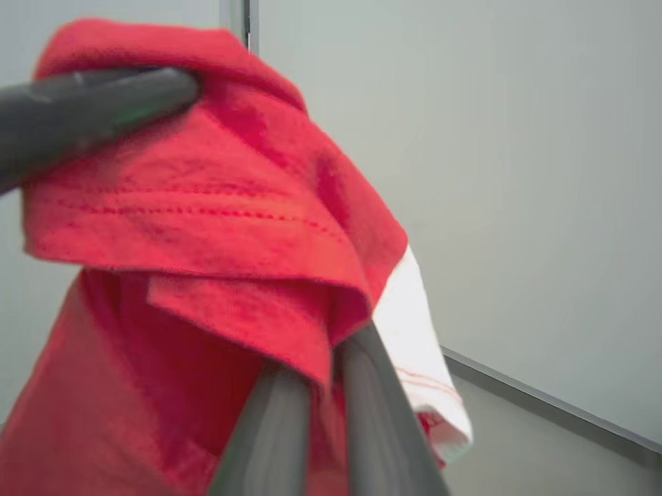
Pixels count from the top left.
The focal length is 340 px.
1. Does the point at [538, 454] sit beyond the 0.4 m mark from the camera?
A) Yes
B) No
A
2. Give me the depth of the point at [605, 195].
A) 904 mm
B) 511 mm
B
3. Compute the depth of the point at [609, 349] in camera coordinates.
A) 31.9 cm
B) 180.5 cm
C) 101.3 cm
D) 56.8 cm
D
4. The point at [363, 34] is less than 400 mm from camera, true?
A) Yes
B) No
B
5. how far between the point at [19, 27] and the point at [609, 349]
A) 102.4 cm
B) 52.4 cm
A
